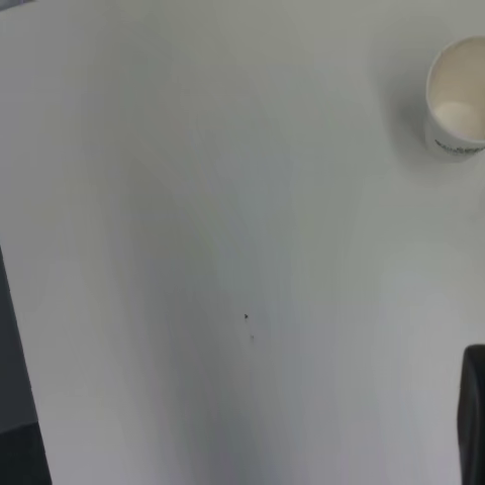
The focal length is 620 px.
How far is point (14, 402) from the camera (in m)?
1.22
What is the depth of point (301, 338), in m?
0.59
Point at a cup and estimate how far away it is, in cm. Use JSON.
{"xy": [481, 81], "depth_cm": 57.2}
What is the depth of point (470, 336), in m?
0.59
